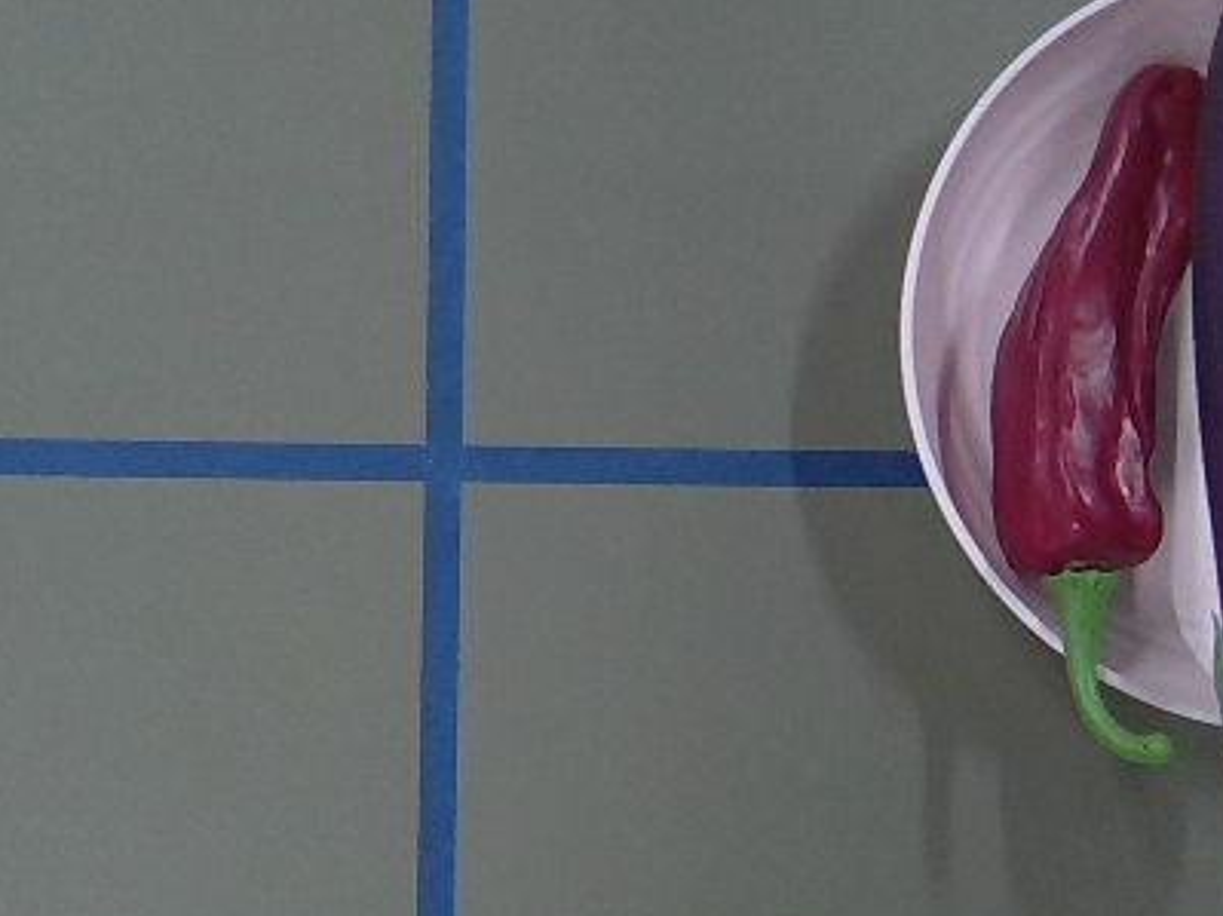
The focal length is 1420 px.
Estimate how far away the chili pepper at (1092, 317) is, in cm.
36.8
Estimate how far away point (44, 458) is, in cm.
38.5
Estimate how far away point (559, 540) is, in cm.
38.5
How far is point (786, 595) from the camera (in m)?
0.39
